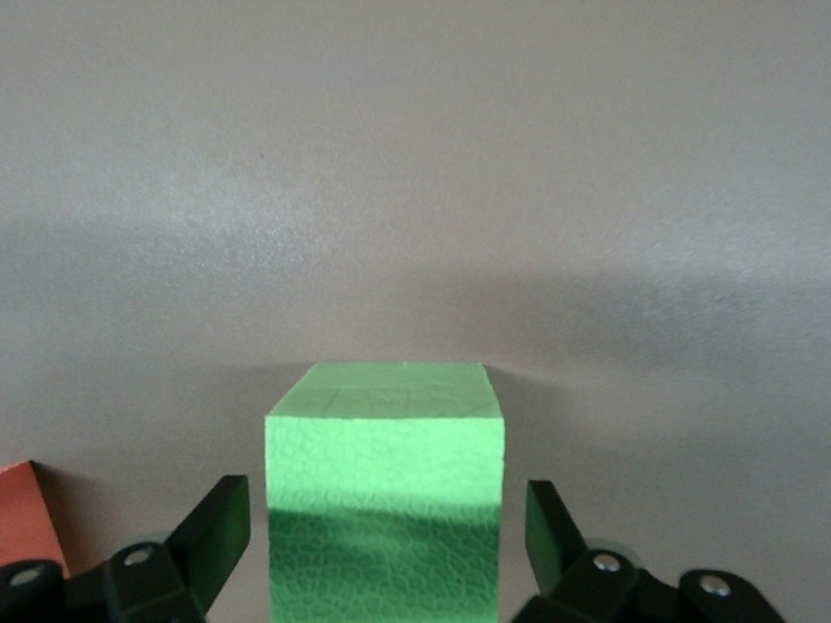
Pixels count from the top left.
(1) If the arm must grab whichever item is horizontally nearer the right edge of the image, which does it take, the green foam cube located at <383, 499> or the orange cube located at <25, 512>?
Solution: the green foam cube
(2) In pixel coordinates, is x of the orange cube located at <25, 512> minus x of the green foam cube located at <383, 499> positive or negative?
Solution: negative
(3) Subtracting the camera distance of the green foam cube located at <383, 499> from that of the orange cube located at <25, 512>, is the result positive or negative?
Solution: positive
